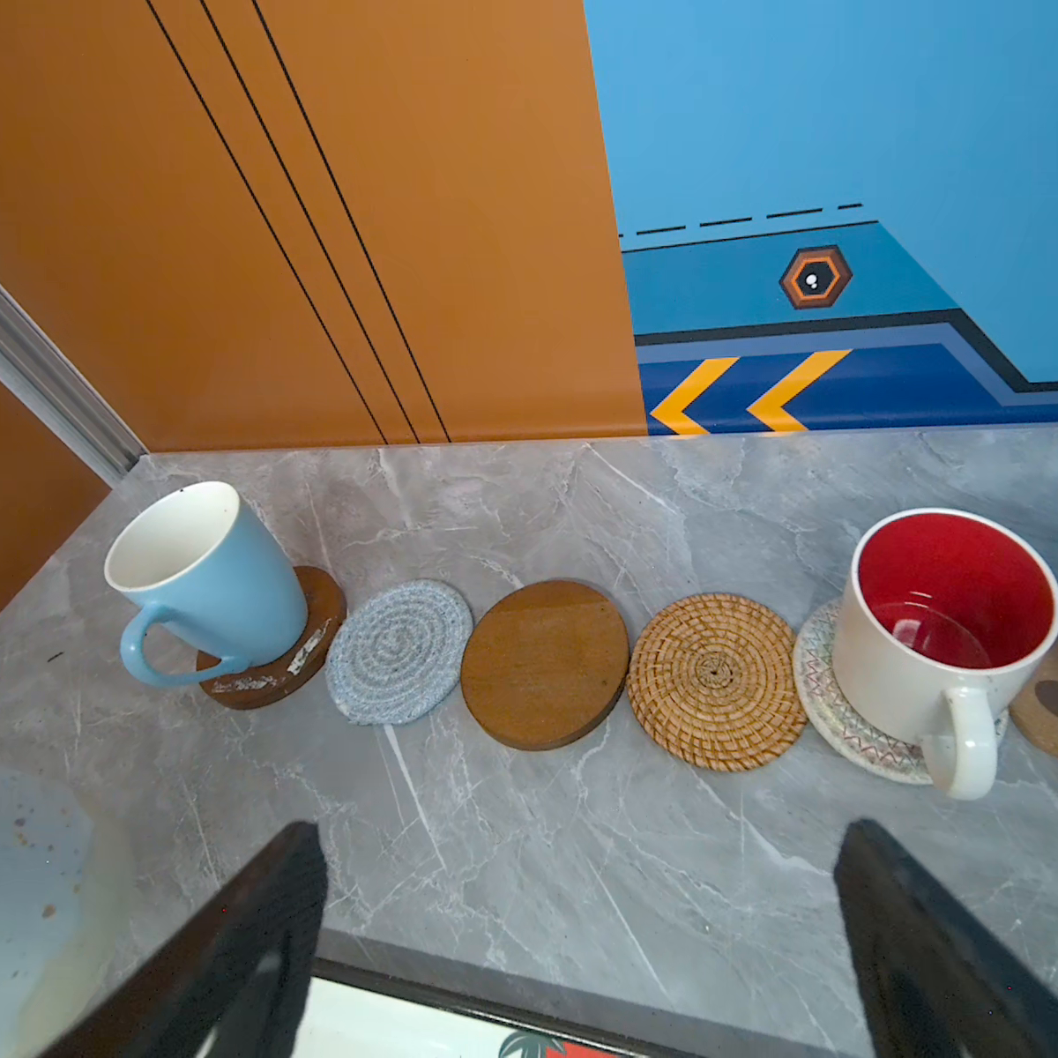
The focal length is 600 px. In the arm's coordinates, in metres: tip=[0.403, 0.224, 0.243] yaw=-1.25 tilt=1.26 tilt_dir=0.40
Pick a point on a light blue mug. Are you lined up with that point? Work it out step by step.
Light blue mug: pixel (211, 571)
Going straight down, the gripper lands at: (698, 1031)
Gap right in the image ≈ -0.250 m
Gap up in the image ≈ 0.193 m
Image right, in the arm's axes = (cos(yaw), sin(yaw)) = (cos(-1.25), sin(-1.25)) = (0.315, -0.949)
Image up, in the arm's axes = (-sin(yaw), cos(yaw)) = (0.949, 0.315)
Move = gap right × image right + gap up × image up = -0.250 × (0.315, -0.949) + 0.193 × (0.949, 0.315) = (0.104, 0.298) m
Goal = tip + move = (0.403, 0.224) + (0.104, 0.298) = (0.507, 0.522) m
Distance to move = √(0.104² + 0.298²) = 0.316 m
Lined up (within 0.02 m)? 0.316 ≥ 0.02, so no
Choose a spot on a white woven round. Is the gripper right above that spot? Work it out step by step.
White woven round: pixel (826, 697)
Going straight down, the gripper lands at: (698, 1031)
Gap right in the image ≈ 0.088 m
Gap up in the image ≈ 0.130 m
Image right, in the arm's axes = (cos(yaw), sin(yaw)) = (cos(-1.25), sin(-1.25)) = (0.315, -0.949)
Image up, in the arm's axes = (-sin(yaw), cos(yaw)) = (0.949, 0.315)
Move = gap right × image right + gap up × image up = 0.088 × (0.315, -0.949) + 0.130 × (0.949, 0.315) = (0.151, -0.043) m
Goal = tip + move = (0.403, 0.224) + (0.151, -0.043) = (0.554, 0.181) m
Distance to move = √(0.151² + (-0.043)²) = 0.157 m
Lined up (within 0.02 m)? 0.157 ≥ 0.02, so no
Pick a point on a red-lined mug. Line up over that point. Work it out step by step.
Red-lined mug: pixel (949, 631)
Going straight down, the gripper lands at: (698, 1031)
Gap right in the image ≈ 0.161 m
Gap up in the image ≈ 0.154 m
Image right, in the arm's axes = (cos(yaw), sin(yaw)) = (cos(-1.25), sin(-1.25)) = (0.315, -0.949)
Image up, in the arm's axes = (-sin(yaw), cos(yaw)) = (0.949, 0.315)
Move = gap right × image right + gap up × image up = 0.161 × (0.315, -0.949) + 0.154 × (0.949, 0.315) = (0.197, -0.104) m
Goal = tip + move = (0.403, 0.224) + (0.197, -0.104) = (0.600, 0.120) m
Distance to move = √(0.197² + (-0.104)²) = 0.223 m
Lined up already (within 0.02 m)? 0.223 ≥ 0.02, so no
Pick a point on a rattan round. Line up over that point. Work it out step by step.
Rattan round: pixel (716, 680)
Going straight down, the gripper lands at: (698, 1031)
Gap right in the image ≈ 0.031 m
Gap up in the image ≈ 0.150 m
Image right, in the arm's axes = (cos(yaw), sin(yaw)) = (cos(-1.25), sin(-1.25)) = (0.315, -0.949)
Image up, in the arm's axes = (-sin(yaw), cos(yaw)) = (0.949, 0.315)
Move = gap right × image right + gap up × image up = 0.031 × (0.315, -0.949) + 0.150 × (0.949, 0.315) = (0.152, 0.018) m
Goal = tip + move = (0.403, 0.224) + (0.152, 0.018) = (0.555, 0.242) m
Distance to move = √(0.152² + 0.018²) = 0.153 m
Lined up already (within 0.02 m)? 0.153 ≥ 0.02, so no
